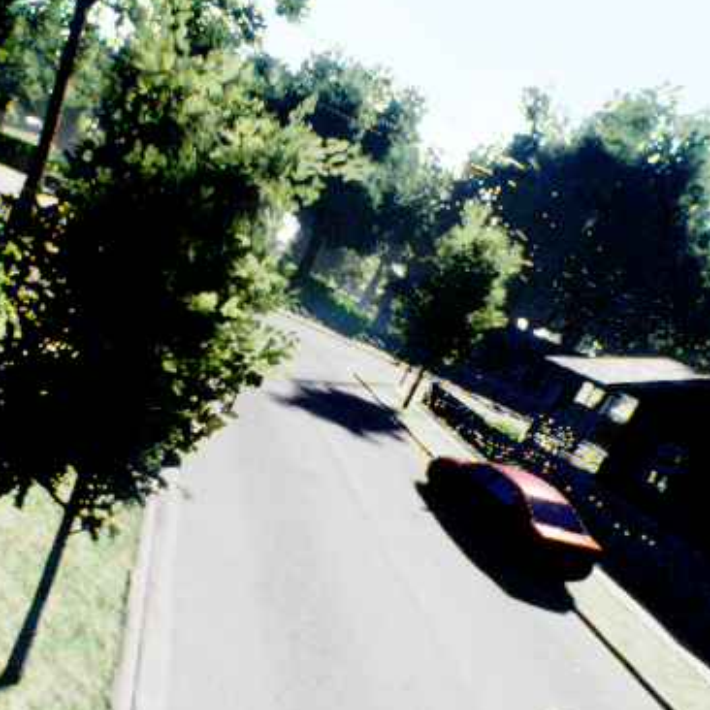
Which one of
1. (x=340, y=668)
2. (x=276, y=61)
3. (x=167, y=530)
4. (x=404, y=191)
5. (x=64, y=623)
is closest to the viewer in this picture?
(x=64, y=623)

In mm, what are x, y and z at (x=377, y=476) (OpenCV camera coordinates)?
(483, 3050, 15229)

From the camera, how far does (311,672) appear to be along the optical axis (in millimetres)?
6595

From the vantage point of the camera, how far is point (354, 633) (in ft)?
25.6

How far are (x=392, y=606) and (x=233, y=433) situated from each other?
5635 millimetres

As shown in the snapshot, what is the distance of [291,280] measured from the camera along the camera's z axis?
68.2 meters

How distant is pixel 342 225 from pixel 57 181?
31.5 m

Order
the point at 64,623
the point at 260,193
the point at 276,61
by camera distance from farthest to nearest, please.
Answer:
the point at 276,61, the point at 64,623, the point at 260,193

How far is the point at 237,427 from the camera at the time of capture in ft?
45.0

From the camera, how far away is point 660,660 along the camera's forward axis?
1194 centimetres

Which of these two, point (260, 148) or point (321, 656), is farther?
point (321, 656)

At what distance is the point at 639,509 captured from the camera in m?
22.0

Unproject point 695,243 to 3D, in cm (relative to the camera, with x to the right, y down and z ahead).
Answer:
(3642, -1156, 7379)

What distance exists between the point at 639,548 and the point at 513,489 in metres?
4.96

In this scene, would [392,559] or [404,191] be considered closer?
[392,559]

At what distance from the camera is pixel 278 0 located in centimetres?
2390

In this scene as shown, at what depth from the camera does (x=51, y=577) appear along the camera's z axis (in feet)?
14.7

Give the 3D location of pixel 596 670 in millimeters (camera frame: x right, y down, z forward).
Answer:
(3961, 5285, 10392)

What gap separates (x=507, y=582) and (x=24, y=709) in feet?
32.7

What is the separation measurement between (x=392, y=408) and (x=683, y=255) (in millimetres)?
62397

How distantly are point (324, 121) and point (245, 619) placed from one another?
56.9 meters

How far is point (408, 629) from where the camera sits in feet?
28.2
